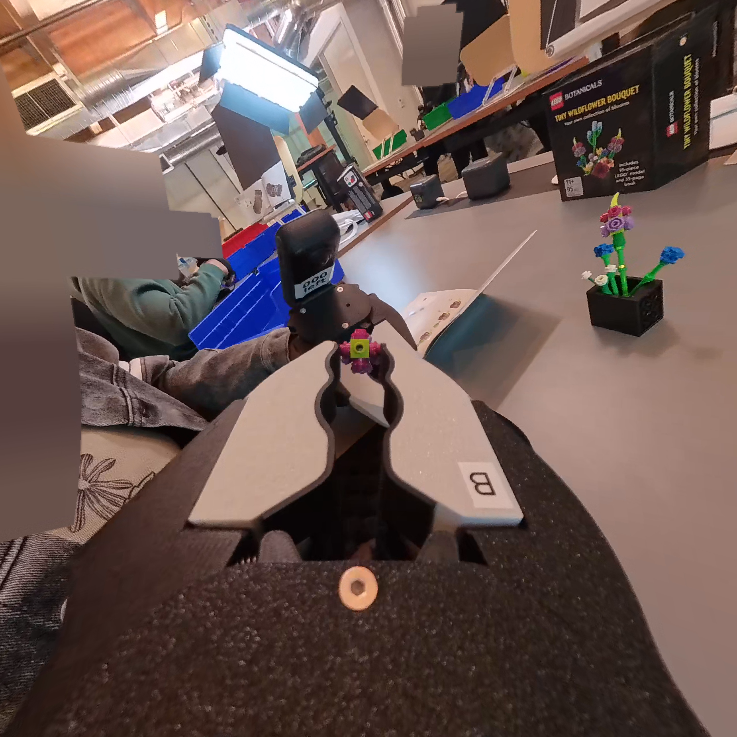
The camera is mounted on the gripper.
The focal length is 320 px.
1. Is the point at x=275, y=512 further back in the scene than the point at x=102, y=67? (yes/no)
no
2. Where along the depth axis is the point at x=607, y=246, counting from the camera?
roughly 23.7 centimetres
3. Find the depth of the point at x=24, y=30.
roughly 266.1 centimetres
4. Which is closer: the point at x=417, y=528, the point at x=278, y=168?
the point at x=417, y=528
5. What's the range from the camera to the point at x=381, y=118?
roughly 255.5 centimetres
6. If you stretched a string from the point at x=607, y=246 straight to the point at x=24, y=30, how long would it be?
roughly 480.8 centimetres
